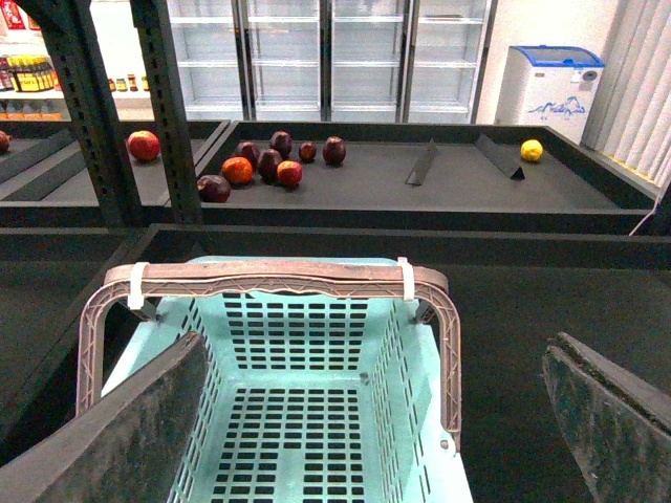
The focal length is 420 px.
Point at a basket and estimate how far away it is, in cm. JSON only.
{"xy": [320, 411], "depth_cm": 56.0}
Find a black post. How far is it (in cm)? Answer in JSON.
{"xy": [150, 36], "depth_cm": 68.8}
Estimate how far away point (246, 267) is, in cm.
30.9
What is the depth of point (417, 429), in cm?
37.2
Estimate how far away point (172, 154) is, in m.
0.815
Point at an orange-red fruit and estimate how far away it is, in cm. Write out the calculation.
Pixel: (289, 170)
Edge pixels: (287, 186), (292, 161)
Span in pixels = sqrt((292 - 287)^2 + (186 - 161)^2) = 25 px
Physical span ≈ 7.4 cm
Depth = focal length * physical span / span in pixels = 420 * 7.4 / 25 = 124.3 cm
